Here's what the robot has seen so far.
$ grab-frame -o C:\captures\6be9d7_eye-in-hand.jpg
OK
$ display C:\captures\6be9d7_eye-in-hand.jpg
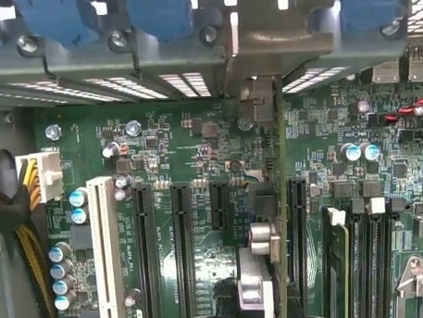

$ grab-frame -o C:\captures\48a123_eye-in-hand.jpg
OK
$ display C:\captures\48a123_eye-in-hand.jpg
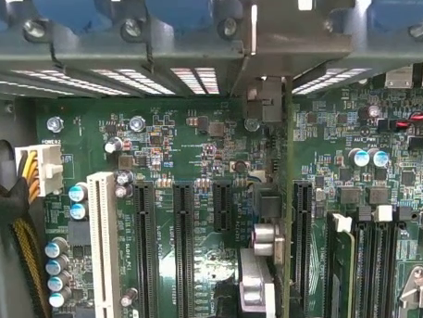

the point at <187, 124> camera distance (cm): 19.1
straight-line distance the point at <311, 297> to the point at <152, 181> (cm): 10.7
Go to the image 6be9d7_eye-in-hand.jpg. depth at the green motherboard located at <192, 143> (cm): 19.6
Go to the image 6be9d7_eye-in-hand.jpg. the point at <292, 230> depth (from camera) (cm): 19.2
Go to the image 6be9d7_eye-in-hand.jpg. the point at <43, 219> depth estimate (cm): 20.0
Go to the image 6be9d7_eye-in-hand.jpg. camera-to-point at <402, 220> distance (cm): 19.4
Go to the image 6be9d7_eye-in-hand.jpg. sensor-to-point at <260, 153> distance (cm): 19.5
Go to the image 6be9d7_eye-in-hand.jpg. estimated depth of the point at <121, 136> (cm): 19.8
